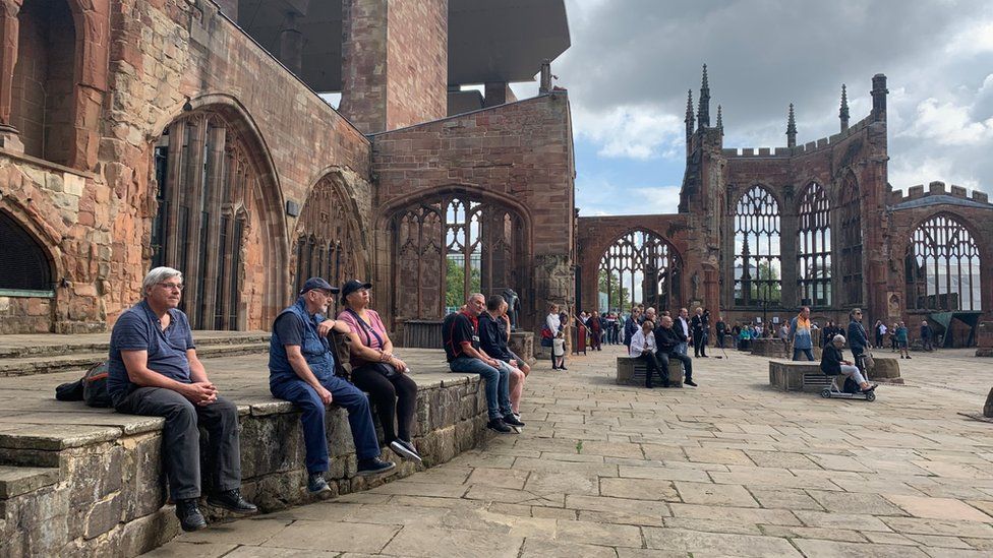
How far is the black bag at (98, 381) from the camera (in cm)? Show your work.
Endpoints: (98, 362), (102, 408)
Real size: about 23.7 cm
Apparent size = sqrt((102 - 98)^2 + (408 - 362)^2) = 46 px
Focal length: about 630 px
Depth = focal length * real size / apparent size = 630 * 23.7 / 46 = 324.6 cm
